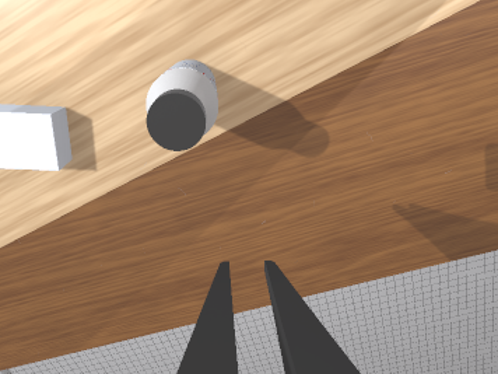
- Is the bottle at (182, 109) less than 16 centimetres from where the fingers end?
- Yes.
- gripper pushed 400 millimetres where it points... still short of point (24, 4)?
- No.
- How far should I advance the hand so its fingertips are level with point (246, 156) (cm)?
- 19.3 centimetres.
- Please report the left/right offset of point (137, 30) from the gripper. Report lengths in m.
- Left: 0.074 metres.
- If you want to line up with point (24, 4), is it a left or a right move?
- Left.
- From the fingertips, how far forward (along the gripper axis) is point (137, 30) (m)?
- 0.190 metres.
